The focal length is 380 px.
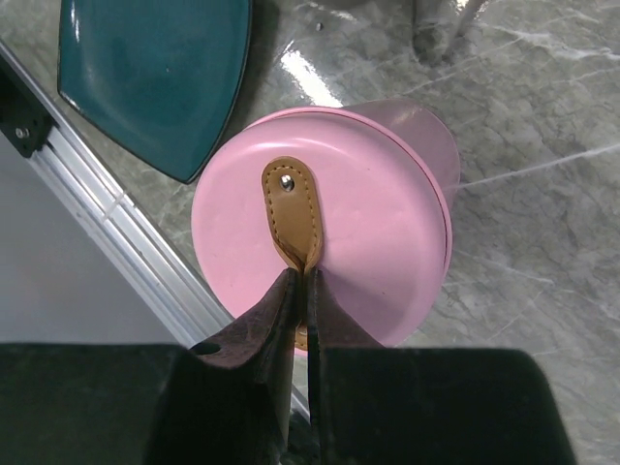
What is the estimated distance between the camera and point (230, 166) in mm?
139

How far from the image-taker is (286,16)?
0.278 m

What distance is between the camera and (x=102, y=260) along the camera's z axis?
45.2 cm

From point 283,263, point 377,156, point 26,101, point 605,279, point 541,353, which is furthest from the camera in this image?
point 26,101

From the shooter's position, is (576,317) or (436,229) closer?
(436,229)

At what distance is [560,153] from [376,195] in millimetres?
179

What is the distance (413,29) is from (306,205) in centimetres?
18.0

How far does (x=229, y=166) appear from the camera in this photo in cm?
13.9

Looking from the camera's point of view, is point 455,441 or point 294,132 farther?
point 294,132

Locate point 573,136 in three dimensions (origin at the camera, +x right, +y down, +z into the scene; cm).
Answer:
(16.0, -5.9, 23.6)

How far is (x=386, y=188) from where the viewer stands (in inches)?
5.05

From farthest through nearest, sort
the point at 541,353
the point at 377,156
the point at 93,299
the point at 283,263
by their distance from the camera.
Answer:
the point at 93,299
the point at 541,353
the point at 283,263
the point at 377,156

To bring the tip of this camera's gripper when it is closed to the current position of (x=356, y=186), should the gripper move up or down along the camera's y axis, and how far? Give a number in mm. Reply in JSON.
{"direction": "up", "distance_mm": 33}

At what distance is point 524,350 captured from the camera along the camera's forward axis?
0.965ft

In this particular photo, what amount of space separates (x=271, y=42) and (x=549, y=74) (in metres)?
0.192

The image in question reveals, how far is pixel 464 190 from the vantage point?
0.891 ft

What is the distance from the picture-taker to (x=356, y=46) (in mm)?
266

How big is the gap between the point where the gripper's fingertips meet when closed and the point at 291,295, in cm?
3.4

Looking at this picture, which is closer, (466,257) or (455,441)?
(455,441)

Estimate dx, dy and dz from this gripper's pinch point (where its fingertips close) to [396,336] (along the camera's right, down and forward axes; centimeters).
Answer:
(3.7, 2.3, 0.1)

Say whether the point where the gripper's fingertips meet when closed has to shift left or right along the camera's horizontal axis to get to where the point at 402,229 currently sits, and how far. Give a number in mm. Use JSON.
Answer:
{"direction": "right", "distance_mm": 35}

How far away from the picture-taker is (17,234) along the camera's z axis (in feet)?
1.652

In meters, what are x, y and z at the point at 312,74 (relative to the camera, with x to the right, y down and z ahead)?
(-0.004, -0.117, 0.285)

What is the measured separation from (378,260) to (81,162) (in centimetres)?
39.9

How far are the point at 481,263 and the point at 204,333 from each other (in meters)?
0.301

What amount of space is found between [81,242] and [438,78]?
432mm

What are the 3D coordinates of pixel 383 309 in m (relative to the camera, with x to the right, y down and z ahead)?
(0.025, 0.030, 0.146)
